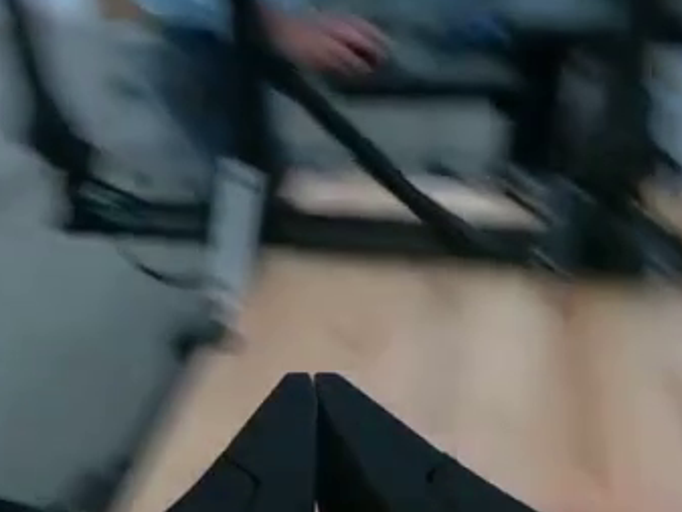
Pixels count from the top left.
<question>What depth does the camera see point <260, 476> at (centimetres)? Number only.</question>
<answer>6.8</answer>
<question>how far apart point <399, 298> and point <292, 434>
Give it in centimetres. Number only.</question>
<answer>58.8</answer>
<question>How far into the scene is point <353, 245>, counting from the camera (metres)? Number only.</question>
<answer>0.731</answer>
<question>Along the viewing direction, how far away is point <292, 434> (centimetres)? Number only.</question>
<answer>8.0</answer>
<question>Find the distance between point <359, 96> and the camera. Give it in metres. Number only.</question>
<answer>1.075</answer>
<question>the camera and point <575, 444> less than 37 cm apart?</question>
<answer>no</answer>
